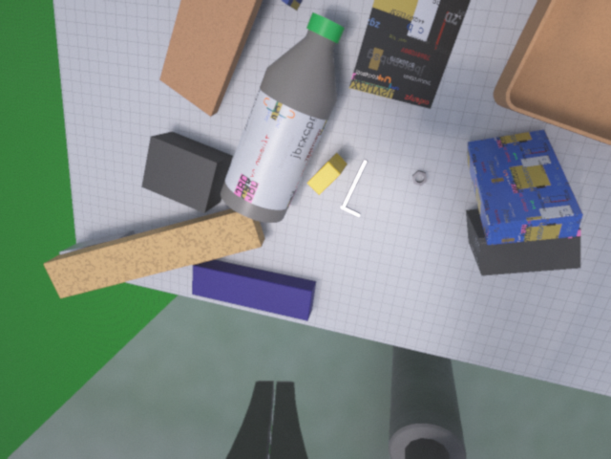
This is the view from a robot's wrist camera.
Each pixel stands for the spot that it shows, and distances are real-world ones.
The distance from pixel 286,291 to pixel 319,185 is 13.5 centimeters.
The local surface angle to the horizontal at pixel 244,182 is 14 degrees.
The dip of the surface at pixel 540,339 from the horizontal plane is 0 degrees.
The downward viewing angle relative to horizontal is 66 degrees.
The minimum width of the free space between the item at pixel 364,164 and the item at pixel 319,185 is 1.2 centimeters.
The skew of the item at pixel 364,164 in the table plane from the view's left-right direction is 67 degrees.
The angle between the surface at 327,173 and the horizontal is 0 degrees.
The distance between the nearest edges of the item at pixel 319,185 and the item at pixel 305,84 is 0.8 centimeters.
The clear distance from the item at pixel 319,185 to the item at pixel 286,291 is 11.5 centimeters.
